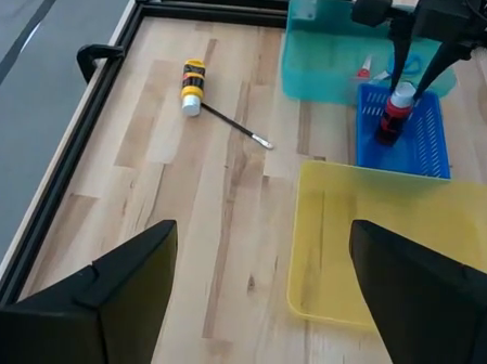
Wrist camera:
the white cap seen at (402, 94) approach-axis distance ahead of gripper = 36.6 cm
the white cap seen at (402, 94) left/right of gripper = right
